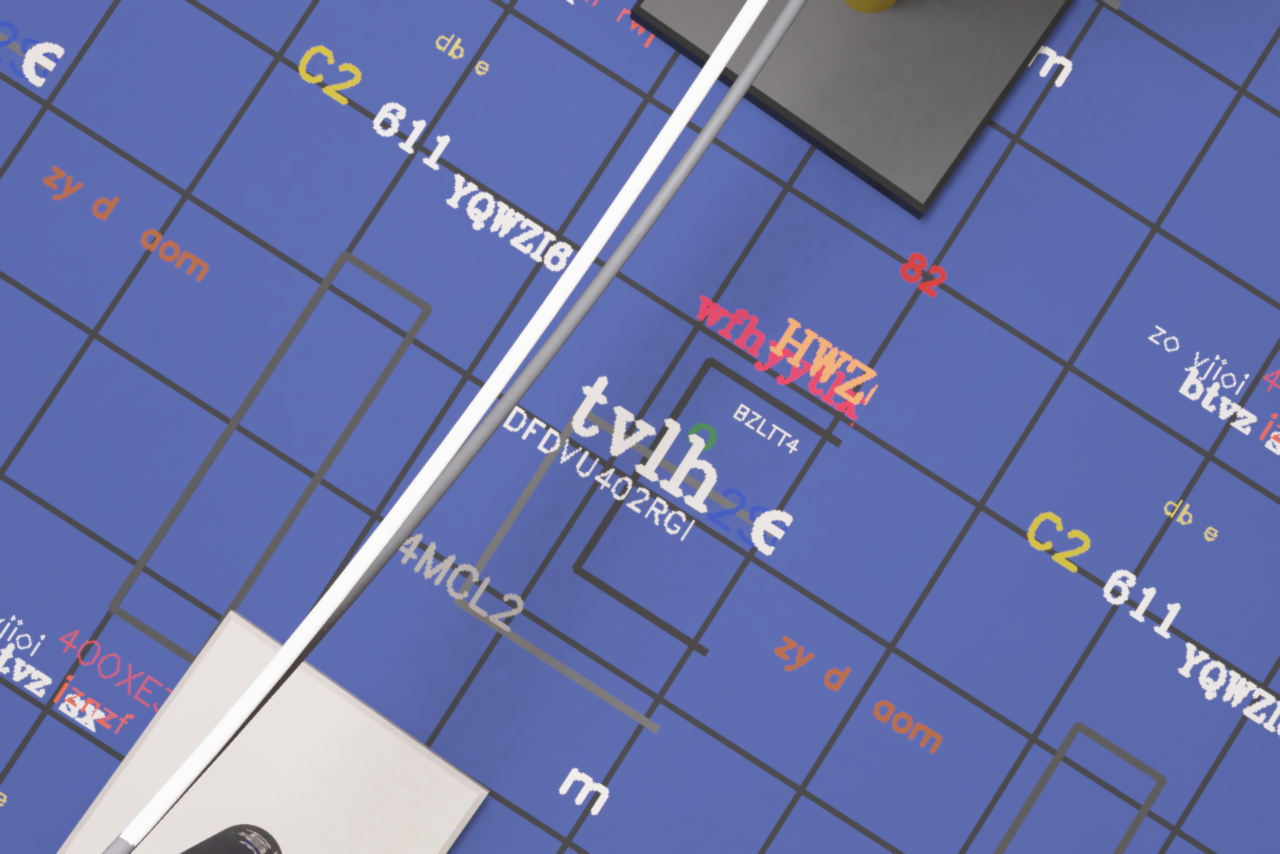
How far away does pixel (259, 715) sit from the point where this was shot (centimeters)?

77.3

How far is pixel (202, 683) from where the picture was taken (centimeters)?

77.4

Q: distance between pixel (601, 408) and pixel (827, 167) (centimeters)?

10.0

Depth reading at pixel (827, 167) (centimeters)?

80.6

What's the z-distance of pixel (850, 102) from the camera (centimeters)?

79.3

Distance of pixel (780, 614) from the lens (centimeters)?

79.5

